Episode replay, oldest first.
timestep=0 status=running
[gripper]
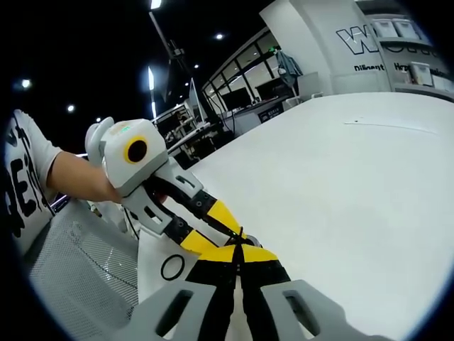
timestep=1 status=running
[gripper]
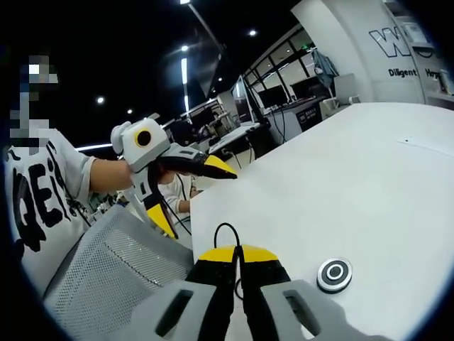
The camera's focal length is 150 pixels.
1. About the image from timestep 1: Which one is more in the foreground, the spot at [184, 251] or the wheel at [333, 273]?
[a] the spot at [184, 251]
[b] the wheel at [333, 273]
b
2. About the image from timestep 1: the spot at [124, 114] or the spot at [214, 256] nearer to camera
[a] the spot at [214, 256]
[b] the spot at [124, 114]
a
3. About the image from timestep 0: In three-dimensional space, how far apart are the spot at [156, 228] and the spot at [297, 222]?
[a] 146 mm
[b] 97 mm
a
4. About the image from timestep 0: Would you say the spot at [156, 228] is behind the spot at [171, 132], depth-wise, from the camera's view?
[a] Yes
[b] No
b
